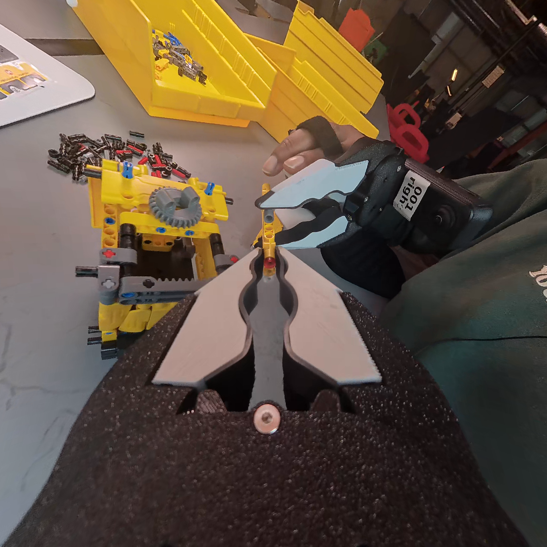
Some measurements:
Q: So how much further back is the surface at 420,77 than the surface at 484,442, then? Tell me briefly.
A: Around 145.4 inches, I think.
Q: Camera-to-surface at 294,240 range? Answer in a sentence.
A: It's about 7.6 inches away.
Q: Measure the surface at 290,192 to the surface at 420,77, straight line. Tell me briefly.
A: 217.0 inches
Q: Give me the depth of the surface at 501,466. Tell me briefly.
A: Depth: 6.5 inches.
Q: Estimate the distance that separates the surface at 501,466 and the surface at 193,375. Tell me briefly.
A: Close to 9.4 inches.
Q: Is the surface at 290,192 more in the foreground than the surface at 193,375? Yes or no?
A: No.
